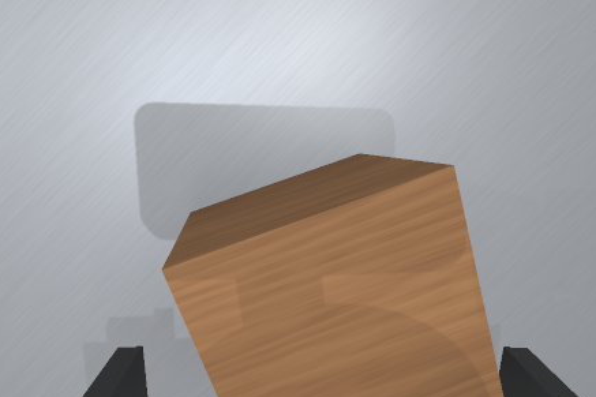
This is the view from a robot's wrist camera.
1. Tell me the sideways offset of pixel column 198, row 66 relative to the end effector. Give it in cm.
left by 3.3 cm
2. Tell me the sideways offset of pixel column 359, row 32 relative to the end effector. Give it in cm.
right by 1.3 cm
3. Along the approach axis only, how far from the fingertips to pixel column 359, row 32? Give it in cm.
4.3 cm
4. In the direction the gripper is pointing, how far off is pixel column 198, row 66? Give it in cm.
3.6 cm
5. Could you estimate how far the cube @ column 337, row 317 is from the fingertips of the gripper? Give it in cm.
3.1 cm
